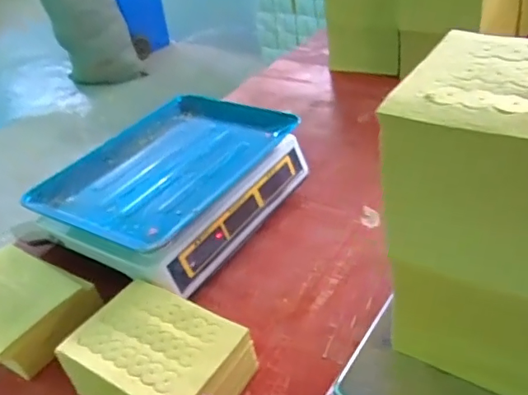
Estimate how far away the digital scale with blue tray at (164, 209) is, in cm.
71.3
